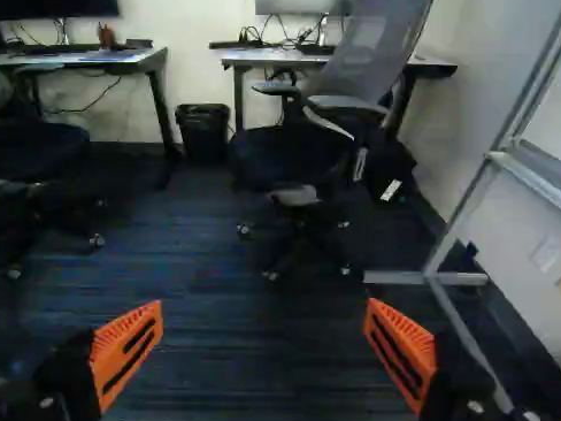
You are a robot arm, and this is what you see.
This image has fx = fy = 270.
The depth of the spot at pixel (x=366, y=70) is 104 centimetres.
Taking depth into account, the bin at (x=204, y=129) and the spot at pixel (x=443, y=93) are 147 centimetres apart.
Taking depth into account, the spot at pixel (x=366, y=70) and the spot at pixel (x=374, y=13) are 21 centimetres apart.
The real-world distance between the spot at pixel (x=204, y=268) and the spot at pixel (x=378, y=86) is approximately 102 centimetres.
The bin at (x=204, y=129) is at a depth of 199 centimetres.
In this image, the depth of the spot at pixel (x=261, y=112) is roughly 217 centimetres.
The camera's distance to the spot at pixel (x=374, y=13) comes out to 107 centimetres.
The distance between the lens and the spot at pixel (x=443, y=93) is 170 centimetres.
